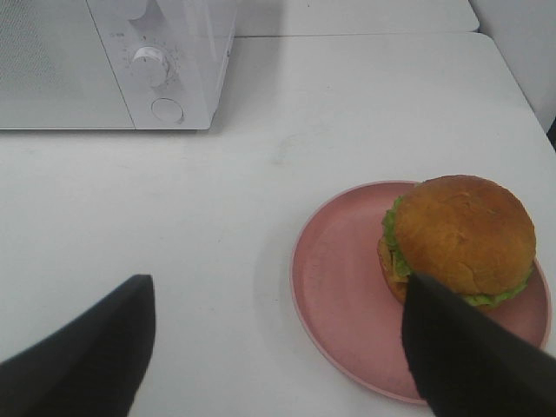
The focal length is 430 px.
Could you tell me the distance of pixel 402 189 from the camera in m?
0.435

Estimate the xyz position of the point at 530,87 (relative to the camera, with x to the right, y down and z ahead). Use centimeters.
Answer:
(32.1, -13.3, 55.7)

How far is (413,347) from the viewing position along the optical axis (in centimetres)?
11.4

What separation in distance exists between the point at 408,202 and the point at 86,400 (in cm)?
30.2

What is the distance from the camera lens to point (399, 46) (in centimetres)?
66.3

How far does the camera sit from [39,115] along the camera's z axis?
1.716 ft

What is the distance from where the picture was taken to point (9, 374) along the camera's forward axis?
0.071 m

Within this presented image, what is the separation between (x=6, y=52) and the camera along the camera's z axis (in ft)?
1.515

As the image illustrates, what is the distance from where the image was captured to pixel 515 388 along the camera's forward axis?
7.1 centimetres

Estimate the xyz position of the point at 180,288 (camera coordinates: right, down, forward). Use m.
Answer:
(-0.090, 0.089, 0.398)

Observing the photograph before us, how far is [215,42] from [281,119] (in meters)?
0.125

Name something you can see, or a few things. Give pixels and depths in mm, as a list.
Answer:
- pink plate [334, 287]: 388 mm
- burger [460, 235]: 308 mm

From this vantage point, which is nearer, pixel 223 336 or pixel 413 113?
pixel 223 336

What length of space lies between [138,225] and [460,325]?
1.322 feet

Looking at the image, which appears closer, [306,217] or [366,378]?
[366,378]

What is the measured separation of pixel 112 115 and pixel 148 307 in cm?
45.5

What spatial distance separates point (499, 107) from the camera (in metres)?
0.554

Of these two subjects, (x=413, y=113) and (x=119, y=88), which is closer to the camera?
(x=119, y=88)
